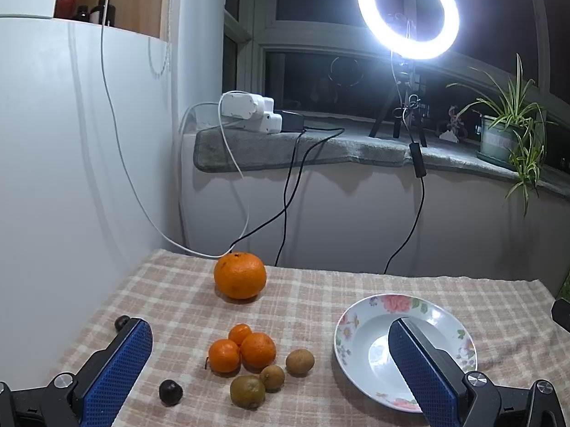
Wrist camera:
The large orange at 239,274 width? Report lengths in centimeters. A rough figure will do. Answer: Around 7 centimeters across.
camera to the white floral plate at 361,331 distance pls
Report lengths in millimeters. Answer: The depth is 315 millimeters.
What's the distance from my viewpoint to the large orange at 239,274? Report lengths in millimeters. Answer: Maybe 370 millimeters.
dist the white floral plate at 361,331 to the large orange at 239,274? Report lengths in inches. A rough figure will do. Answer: Straight line: 7 inches.
